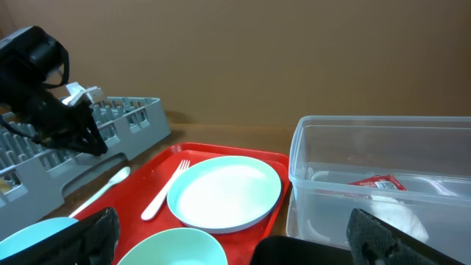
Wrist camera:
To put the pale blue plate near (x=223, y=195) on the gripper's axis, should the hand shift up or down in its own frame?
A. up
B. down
B. down

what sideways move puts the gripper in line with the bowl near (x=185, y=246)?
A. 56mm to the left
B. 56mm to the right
A. 56mm to the left

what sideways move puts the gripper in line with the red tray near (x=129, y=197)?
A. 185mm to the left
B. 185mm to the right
A. 185mm to the left

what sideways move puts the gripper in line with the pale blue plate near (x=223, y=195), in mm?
18mm to the left

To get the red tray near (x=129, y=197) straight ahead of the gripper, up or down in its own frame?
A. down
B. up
A. down

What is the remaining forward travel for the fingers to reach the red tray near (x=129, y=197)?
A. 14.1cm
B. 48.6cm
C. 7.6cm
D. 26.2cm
D. 26.2cm

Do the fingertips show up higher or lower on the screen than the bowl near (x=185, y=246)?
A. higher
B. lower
A. higher

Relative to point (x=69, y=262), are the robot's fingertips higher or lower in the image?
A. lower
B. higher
B. higher

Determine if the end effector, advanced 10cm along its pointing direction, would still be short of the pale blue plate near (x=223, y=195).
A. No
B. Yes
B. Yes

